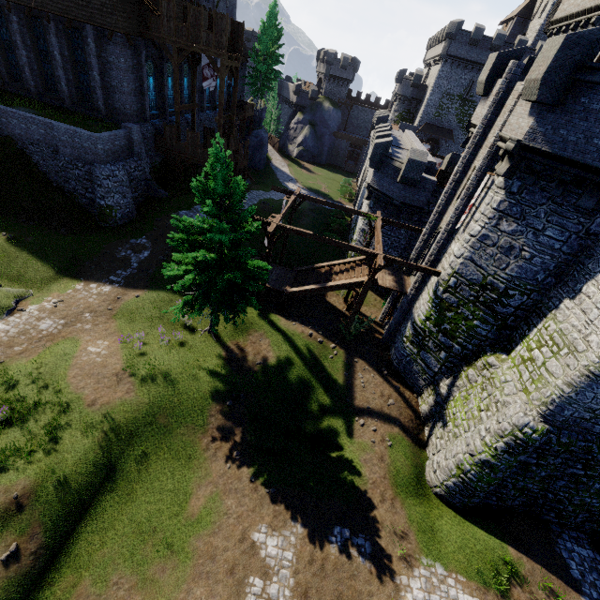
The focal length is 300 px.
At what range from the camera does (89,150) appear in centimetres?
2188

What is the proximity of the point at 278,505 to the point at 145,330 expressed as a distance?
12.1 meters

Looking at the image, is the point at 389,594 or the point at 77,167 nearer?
the point at 389,594

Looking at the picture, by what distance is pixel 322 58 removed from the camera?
5603 cm

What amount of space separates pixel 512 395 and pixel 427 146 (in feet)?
128

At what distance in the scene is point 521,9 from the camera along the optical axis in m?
47.3

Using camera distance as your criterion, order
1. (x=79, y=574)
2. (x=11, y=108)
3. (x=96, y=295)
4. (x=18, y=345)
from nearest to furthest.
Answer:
1. (x=79, y=574)
2. (x=18, y=345)
3. (x=96, y=295)
4. (x=11, y=108)

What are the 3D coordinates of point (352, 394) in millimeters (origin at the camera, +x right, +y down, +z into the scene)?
(3082, 5481, 17453)

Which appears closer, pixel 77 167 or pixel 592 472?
pixel 592 472

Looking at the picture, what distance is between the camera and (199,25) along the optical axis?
71.1 ft

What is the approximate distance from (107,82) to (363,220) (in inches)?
912

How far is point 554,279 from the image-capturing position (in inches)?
505

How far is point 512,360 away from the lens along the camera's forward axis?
14.0m

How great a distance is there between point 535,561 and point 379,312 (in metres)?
16.7

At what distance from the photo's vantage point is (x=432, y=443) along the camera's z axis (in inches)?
628

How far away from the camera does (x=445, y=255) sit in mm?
16531

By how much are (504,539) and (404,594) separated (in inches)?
210

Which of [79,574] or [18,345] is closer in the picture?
[79,574]

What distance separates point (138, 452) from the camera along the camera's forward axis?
1316 centimetres

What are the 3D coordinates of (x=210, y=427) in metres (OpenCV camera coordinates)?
(-4.37, 6.24, 14.63)

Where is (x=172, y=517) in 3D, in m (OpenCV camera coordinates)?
(-5.05, 8.66, 11.92)

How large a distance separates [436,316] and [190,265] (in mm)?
13379

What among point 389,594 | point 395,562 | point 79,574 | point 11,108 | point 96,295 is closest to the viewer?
point 79,574
